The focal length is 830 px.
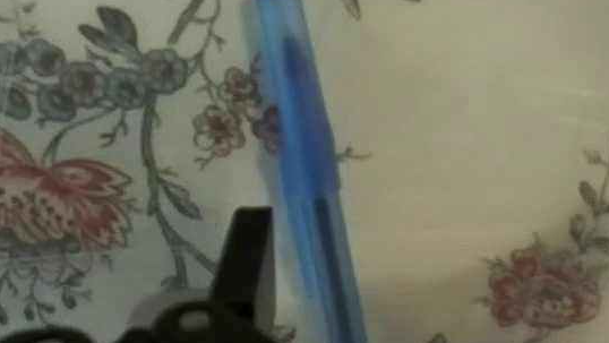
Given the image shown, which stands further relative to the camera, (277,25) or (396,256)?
(396,256)

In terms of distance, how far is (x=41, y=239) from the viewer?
0.564ft

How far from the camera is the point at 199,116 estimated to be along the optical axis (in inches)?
6.57

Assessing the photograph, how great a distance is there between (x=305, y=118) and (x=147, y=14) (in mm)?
36

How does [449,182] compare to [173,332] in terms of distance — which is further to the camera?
[449,182]

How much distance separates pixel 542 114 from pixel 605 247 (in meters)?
0.04

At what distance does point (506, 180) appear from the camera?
17.7 centimetres

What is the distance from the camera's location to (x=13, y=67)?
0.528 ft

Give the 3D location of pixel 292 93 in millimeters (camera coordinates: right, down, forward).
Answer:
(-2, -15, 163)

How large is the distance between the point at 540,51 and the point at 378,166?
41mm

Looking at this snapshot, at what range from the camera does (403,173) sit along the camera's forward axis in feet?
0.57

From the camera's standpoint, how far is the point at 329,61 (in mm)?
166

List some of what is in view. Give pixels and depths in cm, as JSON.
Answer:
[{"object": "blue capped pen", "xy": [301, 135], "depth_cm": 16.6}]

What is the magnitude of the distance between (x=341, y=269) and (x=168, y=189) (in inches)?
1.57

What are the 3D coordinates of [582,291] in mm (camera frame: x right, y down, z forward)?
(63, 27, 187)

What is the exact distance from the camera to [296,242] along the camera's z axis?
0.18m

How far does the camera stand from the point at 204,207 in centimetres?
17.3

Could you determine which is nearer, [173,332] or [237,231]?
[173,332]
